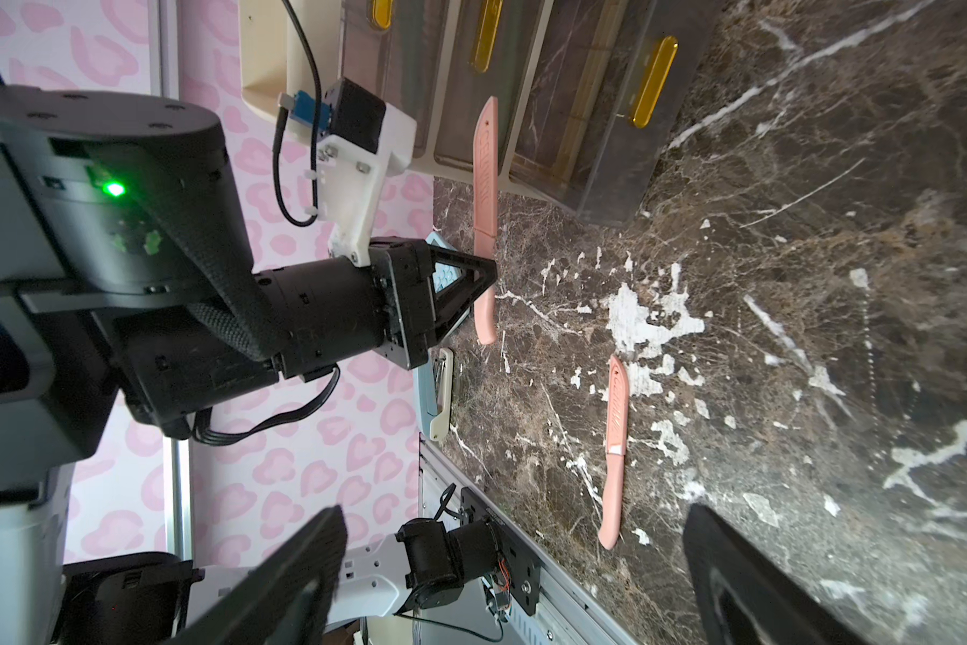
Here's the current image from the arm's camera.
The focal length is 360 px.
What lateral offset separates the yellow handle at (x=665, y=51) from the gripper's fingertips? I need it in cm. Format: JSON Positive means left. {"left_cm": -9.6}
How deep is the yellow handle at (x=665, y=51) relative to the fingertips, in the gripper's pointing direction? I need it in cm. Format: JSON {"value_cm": 21.9}
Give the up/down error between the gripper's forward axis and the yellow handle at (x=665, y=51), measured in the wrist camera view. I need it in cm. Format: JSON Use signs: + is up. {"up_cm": 13.0}
